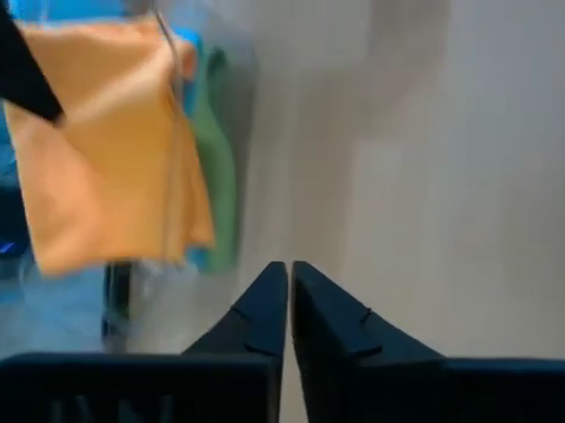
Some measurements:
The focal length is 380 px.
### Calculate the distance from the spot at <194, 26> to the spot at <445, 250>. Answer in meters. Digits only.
0.273

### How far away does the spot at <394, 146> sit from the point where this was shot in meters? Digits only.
0.235

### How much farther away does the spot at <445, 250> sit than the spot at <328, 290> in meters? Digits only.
0.138

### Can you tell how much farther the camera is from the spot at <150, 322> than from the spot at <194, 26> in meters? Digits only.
0.051

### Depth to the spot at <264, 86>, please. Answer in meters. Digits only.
0.289

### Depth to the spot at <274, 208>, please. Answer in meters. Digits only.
0.287

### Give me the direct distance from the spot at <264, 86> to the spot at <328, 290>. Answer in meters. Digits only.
0.236

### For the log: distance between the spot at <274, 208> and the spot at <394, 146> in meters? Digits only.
0.097

